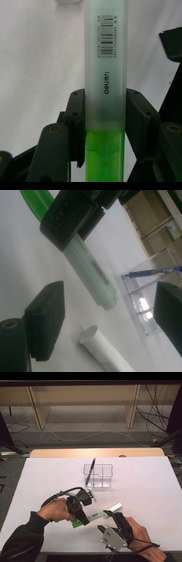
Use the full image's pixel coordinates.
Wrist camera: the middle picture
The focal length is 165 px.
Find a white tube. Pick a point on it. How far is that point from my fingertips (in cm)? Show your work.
Where the fingertips would meet: pixel (107, 293), depth ~ 11.2 cm
White tube: pixel (103, 349), depth ~ 18.0 cm
Ahead = object depth - fingertip depth = 18.0 - 11.2 = 6.8 cm
Right of the fingertips ~ 0.1 cm
Down from the fingertips ~ 6.6 cm
Straight-line distance = sqrt(ahead**2 + right**2 + down**2) = sqrt(6.8**2 + 0.1**2 + 6.6**2) = 9.5 cm
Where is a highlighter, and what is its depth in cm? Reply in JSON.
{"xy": [92, 271], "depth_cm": 12.5}
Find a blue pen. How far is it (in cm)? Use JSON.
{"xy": [164, 270], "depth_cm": 27.6}
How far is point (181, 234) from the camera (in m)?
1.460
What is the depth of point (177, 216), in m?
1.418
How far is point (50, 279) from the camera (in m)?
0.201
